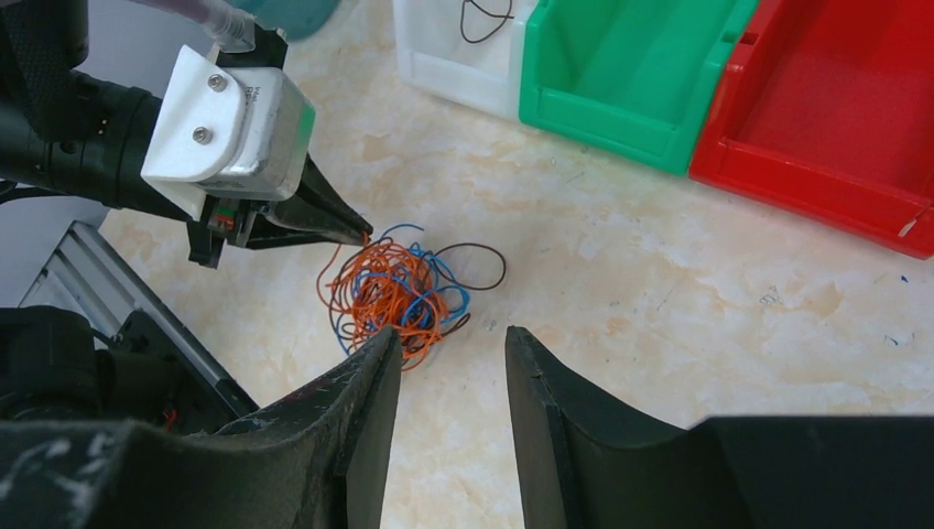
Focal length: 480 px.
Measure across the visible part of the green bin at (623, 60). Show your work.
True size: about 11.8 cm
Edge pixels: (528, 23), (715, 87)
Apparent size = sqrt((715 - 528)^2 + (87 - 23)^2) = 198 px
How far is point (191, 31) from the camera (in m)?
0.596
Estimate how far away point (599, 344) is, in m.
0.305
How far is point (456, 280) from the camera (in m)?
0.358
